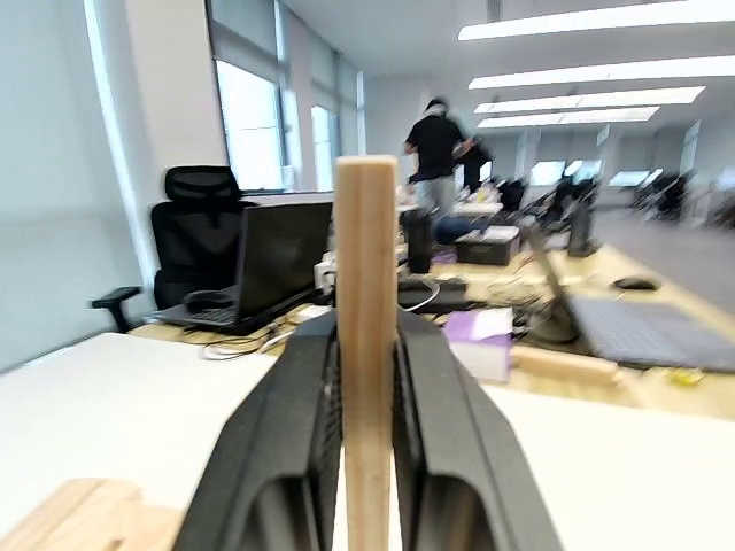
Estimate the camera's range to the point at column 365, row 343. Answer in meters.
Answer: 0.079 meters, roughly.
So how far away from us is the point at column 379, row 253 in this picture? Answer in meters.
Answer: 0.074 meters.
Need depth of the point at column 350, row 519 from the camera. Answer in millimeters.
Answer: Somewhere near 95 millimeters.
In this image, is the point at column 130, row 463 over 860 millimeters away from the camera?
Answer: Nope
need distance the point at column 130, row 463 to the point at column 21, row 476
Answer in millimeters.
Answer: About 111 millimeters.
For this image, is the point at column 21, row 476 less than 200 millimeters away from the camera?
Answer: Nope
